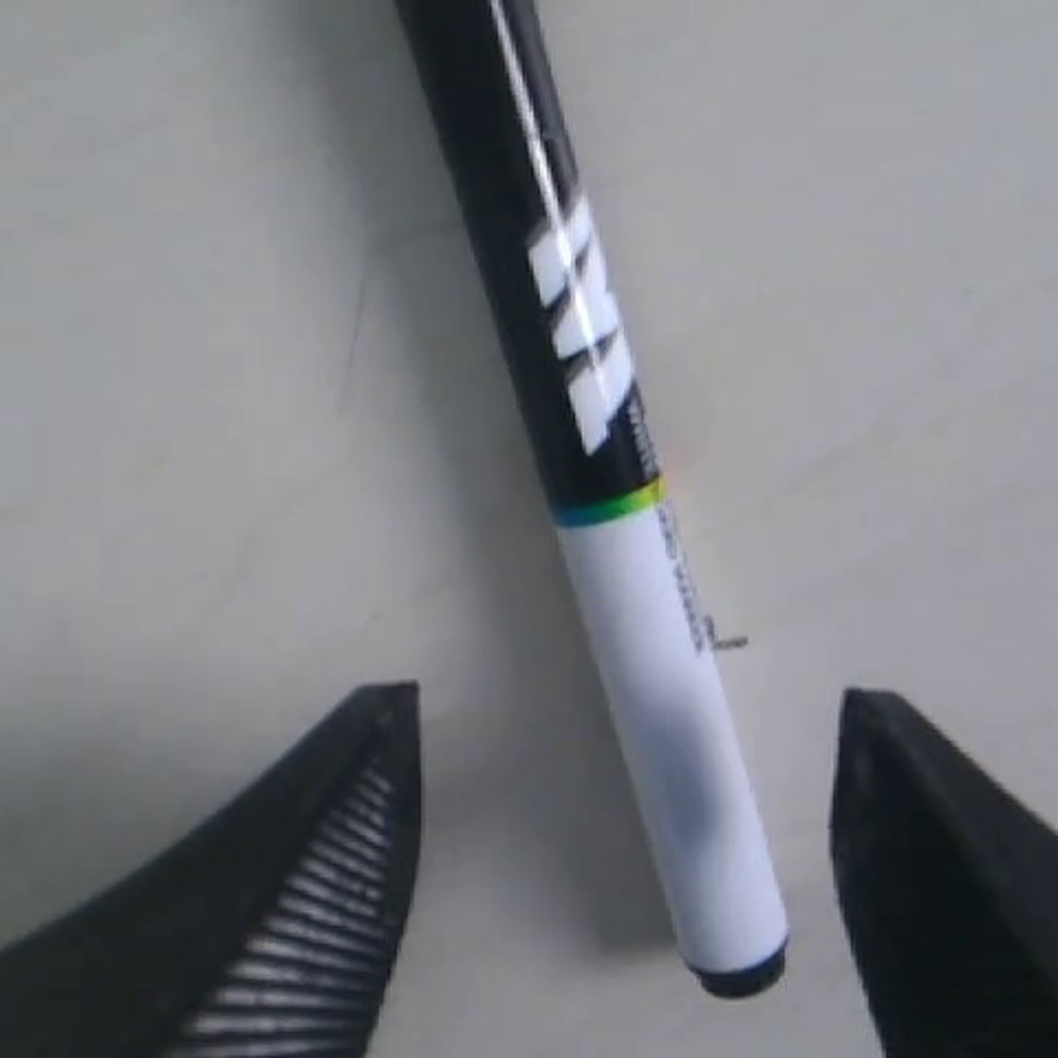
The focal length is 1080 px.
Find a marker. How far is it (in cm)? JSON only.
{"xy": [481, 56], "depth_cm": 11.8}
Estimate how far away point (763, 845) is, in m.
0.148
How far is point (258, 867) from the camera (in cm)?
7.9
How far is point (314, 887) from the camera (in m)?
0.084
